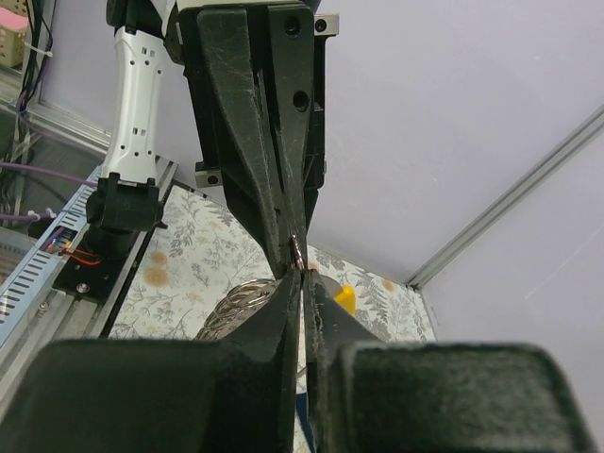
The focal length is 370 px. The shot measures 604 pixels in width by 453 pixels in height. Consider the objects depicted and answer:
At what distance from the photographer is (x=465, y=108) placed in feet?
2.52

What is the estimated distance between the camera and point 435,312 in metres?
0.99

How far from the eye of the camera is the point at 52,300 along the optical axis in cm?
47.8

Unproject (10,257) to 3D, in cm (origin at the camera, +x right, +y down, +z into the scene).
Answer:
(-39.7, 3.6, 49.2)

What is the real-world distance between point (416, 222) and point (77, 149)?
0.78 metres

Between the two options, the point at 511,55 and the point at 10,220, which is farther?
the point at 511,55

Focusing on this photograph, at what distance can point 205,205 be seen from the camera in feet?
2.58

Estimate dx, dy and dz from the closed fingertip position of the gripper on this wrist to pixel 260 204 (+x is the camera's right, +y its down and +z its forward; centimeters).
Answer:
(-1.9, -3.0, 1.5)

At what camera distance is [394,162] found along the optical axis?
0.84 metres

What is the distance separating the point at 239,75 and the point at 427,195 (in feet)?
2.65

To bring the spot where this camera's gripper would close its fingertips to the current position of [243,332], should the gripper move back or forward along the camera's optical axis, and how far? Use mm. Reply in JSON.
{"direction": "back", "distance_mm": 65}

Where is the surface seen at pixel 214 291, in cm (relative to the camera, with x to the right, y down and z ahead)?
(-15.6, 10.4, 63.8)

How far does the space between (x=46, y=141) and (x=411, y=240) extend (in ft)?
2.79

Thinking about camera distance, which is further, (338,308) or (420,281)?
(420,281)

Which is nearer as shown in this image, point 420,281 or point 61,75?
point 61,75

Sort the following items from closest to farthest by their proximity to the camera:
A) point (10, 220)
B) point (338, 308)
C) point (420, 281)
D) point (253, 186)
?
point (338, 308) → point (253, 186) → point (10, 220) → point (420, 281)

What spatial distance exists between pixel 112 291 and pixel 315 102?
46.5 cm

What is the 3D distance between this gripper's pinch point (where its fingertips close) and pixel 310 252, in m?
0.73

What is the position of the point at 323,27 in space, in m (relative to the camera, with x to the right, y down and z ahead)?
(0.009, -0.102, 0.185)

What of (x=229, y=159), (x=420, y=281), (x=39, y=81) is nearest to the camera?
(x=229, y=159)

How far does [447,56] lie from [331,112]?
9.63 inches

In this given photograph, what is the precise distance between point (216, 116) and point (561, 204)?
0.85 metres

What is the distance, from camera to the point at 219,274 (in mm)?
671

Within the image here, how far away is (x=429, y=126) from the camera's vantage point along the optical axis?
0.79 m

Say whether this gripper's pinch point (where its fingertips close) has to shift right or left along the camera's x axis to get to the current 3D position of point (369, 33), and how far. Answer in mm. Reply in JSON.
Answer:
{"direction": "right", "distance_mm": 118}

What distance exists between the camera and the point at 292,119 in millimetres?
170

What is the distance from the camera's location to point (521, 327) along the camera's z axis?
76.0 cm
